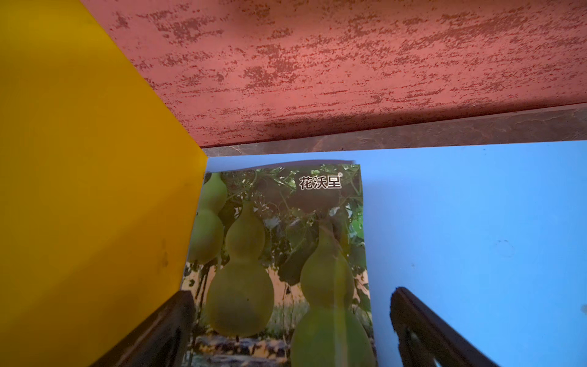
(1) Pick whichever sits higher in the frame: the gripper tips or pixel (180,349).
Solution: In the frame, the gripper tips appear higher than pixel (180,349).
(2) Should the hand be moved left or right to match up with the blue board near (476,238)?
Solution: Right, no doubt.
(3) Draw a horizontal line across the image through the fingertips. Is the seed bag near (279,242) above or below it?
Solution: The seed bag near (279,242) appears above the fingertips in the image.
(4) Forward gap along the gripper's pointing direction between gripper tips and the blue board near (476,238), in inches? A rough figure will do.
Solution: Roughly 1 in.
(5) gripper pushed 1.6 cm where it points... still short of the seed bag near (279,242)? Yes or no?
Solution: Yes.
